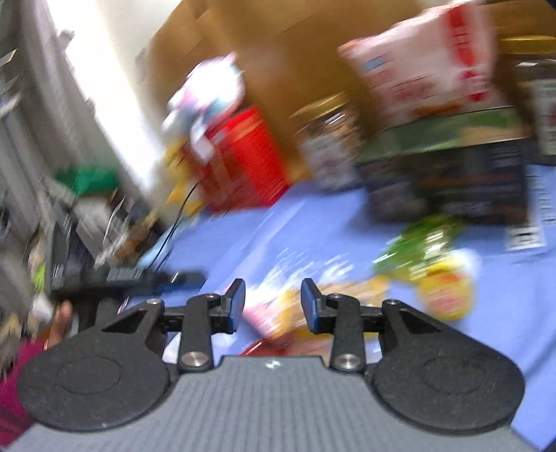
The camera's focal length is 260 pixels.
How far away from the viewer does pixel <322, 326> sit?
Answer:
about 9.1 centimetres
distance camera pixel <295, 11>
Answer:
about 34.3 centimetres
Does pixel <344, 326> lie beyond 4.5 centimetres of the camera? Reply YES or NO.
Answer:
YES
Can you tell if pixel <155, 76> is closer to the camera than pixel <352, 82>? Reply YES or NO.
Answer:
NO
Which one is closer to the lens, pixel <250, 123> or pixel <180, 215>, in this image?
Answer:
pixel <250, 123>
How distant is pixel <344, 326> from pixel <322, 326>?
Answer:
about 2.0 centimetres
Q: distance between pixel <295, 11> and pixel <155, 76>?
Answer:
about 49.4 centimetres
